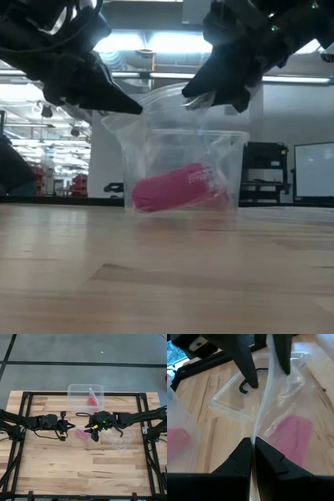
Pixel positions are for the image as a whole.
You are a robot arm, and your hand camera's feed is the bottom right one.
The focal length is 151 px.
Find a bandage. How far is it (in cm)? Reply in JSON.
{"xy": [293, 434], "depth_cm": 26.6}
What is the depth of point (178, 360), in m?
3.24
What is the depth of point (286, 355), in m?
0.13
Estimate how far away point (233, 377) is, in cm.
47.5
